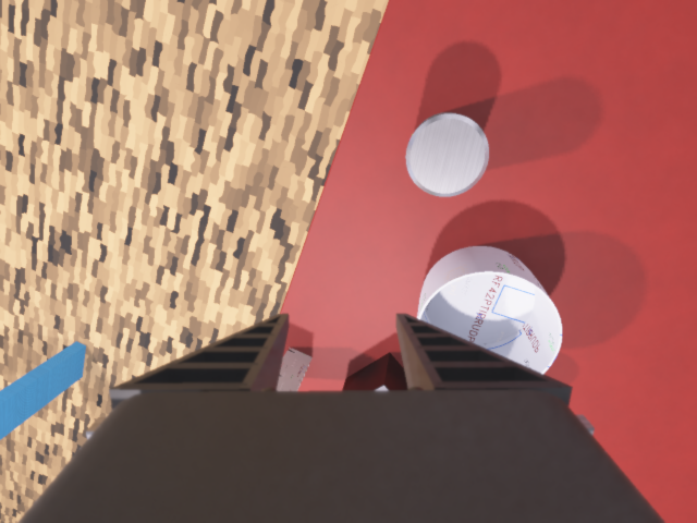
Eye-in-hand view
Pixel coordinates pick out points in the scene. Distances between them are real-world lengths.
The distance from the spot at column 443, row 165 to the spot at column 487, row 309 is 23.5 cm.
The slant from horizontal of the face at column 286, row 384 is 90°.
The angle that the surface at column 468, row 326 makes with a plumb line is 90°.
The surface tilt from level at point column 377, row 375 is 90°.
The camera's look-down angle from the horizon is 67°.
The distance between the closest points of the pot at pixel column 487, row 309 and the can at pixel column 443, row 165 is 8.5 cm.
